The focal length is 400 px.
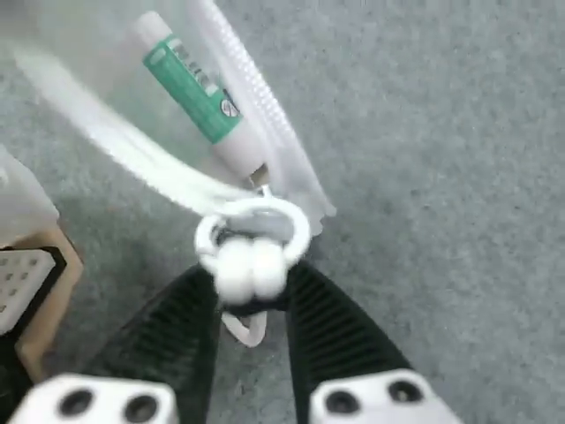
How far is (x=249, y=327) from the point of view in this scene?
0.268m

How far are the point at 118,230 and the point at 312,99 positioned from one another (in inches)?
7.14

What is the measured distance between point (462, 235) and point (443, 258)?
2.6 cm

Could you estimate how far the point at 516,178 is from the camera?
13.41 inches

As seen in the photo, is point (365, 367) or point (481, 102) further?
point (481, 102)

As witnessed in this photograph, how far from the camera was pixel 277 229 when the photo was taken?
0.431 feet

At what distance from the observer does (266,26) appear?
1.116 ft

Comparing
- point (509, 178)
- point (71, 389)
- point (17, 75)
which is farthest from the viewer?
point (509, 178)

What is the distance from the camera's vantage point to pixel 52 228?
0.272 meters

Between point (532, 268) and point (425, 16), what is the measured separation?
23.8 cm

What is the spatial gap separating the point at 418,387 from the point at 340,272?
0.732 ft

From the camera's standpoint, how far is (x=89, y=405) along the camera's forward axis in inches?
2.83

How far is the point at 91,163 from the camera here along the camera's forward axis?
0.291m

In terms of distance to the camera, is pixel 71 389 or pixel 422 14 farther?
pixel 422 14

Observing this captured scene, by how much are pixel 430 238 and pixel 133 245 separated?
22.4 centimetres

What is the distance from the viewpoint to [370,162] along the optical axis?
32.4 cm

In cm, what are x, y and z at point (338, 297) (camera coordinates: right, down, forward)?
(1.7, 2.4, 10.9)

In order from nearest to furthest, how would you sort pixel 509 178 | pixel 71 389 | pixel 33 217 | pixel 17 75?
pixel 71 389, pixel 33 217, pixel 17 75, pixel 509 178

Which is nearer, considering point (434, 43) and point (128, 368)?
point (128, 368)

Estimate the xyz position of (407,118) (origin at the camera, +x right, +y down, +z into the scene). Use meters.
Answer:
(0.110, -0.075, 0.339)

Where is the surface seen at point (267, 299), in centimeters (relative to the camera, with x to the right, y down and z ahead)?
(-0.3, 2.7, 11.8)

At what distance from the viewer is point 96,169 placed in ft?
0.954

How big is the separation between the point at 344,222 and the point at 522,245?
14.9 cm
